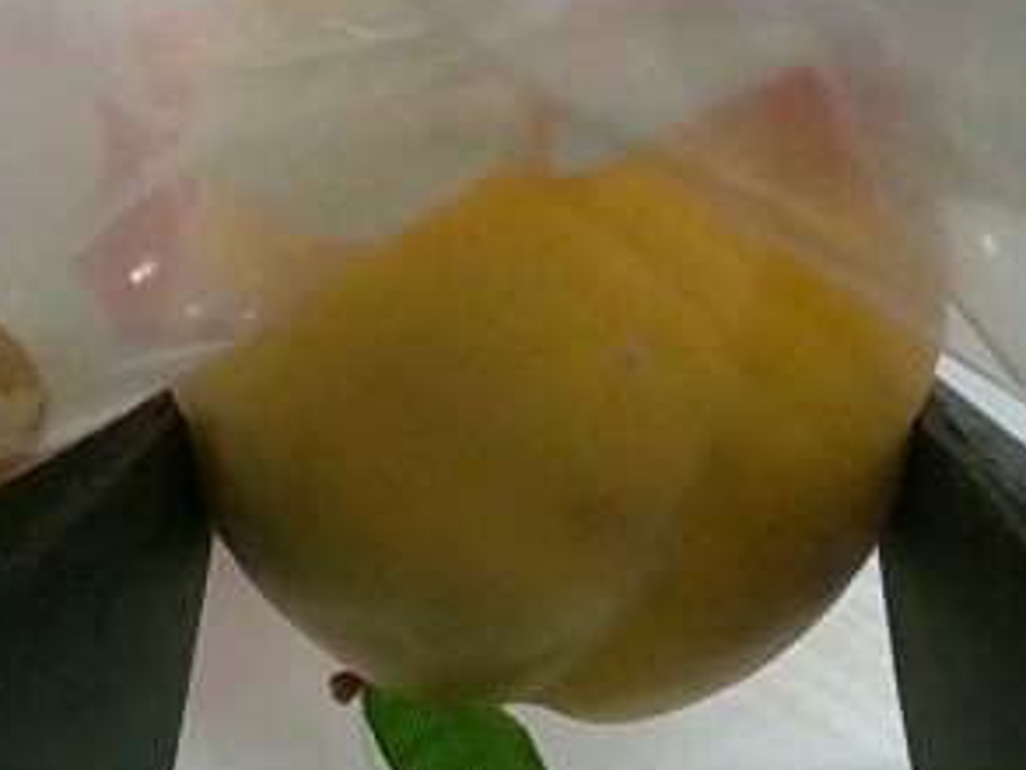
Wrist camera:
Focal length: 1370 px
Does the round orange-yellow fruit stretch wider than 70 millimeters? True or false? False
Along the viewing direction, how far away is the round orange-yellow fruit? About 112 millimeters.
